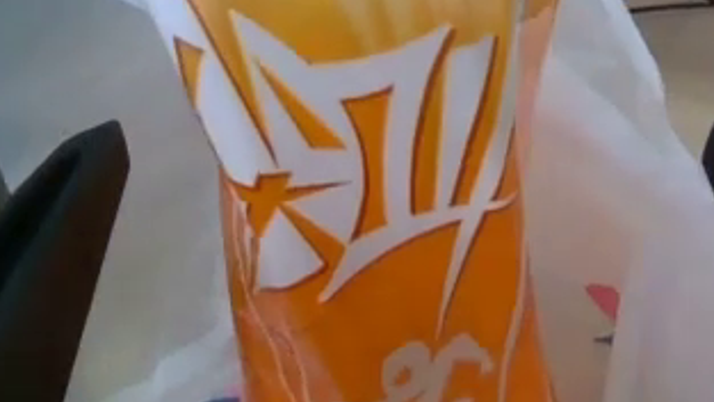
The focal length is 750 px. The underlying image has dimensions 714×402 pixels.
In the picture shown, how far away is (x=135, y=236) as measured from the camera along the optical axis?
23.2cm

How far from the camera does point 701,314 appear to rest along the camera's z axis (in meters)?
0.124

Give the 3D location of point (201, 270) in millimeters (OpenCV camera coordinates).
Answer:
(-48, 22, 233)

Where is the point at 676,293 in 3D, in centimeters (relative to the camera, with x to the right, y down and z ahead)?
(5.4, 1.6, 12.6)

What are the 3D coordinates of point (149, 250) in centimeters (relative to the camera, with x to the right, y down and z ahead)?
(-6.4, 1.5, 23.1)

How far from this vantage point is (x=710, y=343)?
12.2 cm

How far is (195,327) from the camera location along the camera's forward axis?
0.218 metres

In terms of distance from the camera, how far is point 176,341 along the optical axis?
0.215 metres

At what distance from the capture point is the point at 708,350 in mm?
122

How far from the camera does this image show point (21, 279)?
86mm

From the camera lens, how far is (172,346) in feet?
0.702

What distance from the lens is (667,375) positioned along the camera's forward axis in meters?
0.123
